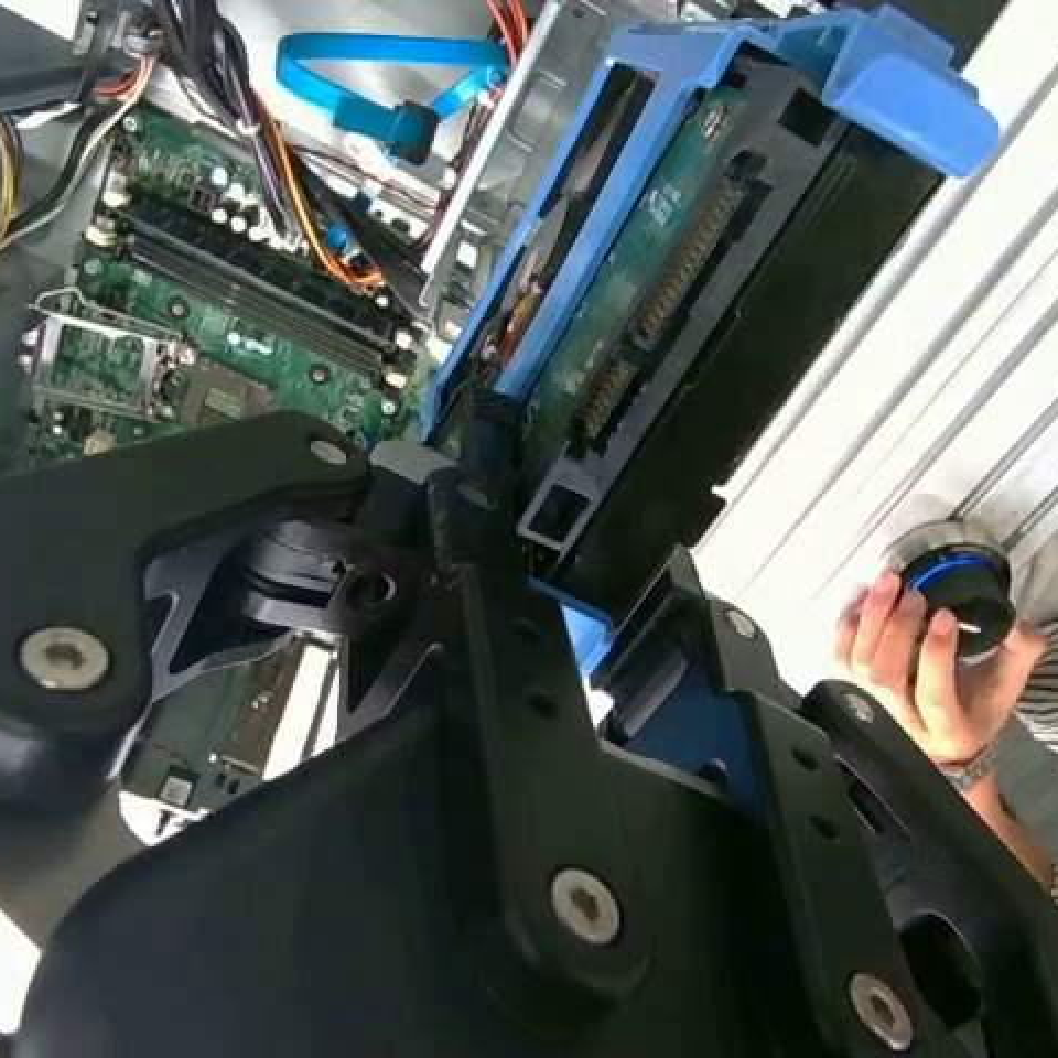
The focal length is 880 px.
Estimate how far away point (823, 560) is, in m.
0.517
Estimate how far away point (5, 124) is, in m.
0.363
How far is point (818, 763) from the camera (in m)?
0.093
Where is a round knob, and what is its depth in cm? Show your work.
Location: (953, 563)
Edges: (922, 529), (1004, 635)
Size in pixels = √((1004 − 922)² + (635 − 529)²) = 134 px
Physical size ≈ 7.1 cm
Depth = focal length × physical size ÷ size in pixels = 880 × 7.1 ÷ 134 = 46.6 cm
